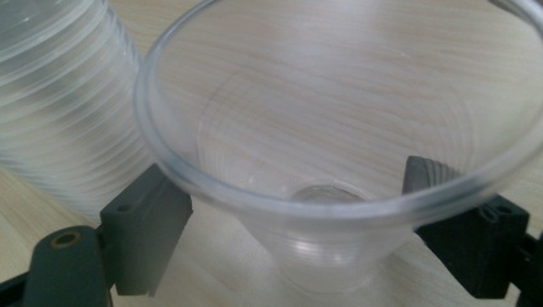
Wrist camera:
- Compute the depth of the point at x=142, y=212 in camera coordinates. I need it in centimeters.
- It's 6.6 centimeters away.
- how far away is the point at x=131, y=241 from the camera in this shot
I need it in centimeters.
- 6.5 centimeters.
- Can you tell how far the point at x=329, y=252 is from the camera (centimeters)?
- About 9.7 centimeters.
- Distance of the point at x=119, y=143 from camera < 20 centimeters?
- yes
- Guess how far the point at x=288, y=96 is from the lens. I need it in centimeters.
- Close to 18.1 centimeters.
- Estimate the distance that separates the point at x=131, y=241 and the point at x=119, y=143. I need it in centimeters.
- approx 5.8 centimeters
